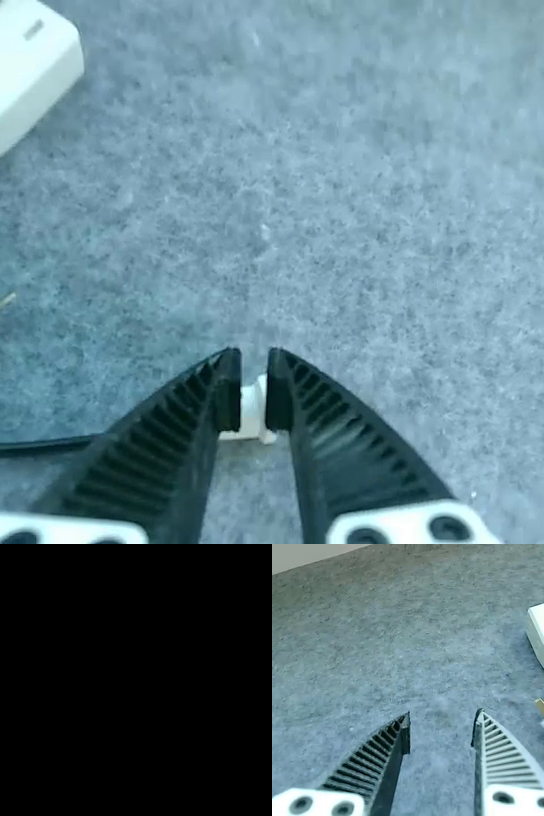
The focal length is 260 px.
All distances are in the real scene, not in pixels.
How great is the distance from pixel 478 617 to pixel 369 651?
0.119 meters

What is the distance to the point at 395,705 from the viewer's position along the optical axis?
228 millimetres

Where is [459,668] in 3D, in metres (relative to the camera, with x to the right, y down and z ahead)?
(0.046, -0.010, 0.228)

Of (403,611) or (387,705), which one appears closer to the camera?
(387,705)

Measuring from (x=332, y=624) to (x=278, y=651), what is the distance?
73 millimetres

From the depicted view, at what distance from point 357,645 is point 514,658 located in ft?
0.534

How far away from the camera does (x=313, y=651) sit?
30.1 centimetres

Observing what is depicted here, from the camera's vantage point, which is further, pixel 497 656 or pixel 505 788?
pixel 497 656

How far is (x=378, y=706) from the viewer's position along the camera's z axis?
0.232 metres

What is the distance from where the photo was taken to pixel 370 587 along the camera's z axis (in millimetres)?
338

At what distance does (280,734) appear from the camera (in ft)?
0.819

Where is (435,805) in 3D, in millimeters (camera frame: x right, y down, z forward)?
(18, 86, 175)

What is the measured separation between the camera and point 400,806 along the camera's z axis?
0.596 ft

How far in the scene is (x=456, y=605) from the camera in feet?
0.897

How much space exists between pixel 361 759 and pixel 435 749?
0.109 meters

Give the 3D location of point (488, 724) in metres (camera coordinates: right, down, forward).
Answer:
(0.037, 0.020, 0.115)

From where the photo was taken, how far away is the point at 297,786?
0.704 feet

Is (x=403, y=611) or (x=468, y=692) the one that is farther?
(x=403, y=611)

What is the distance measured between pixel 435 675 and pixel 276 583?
0.331 m

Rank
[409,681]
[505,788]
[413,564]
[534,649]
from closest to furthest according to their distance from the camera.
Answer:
[505,788]
[534,649]
[409,681]
[413,564]

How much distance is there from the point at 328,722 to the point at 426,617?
147mm

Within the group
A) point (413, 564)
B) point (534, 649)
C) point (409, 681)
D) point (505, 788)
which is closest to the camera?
point (505, 788)

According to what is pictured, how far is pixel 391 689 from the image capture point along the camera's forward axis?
23.8 centimetres
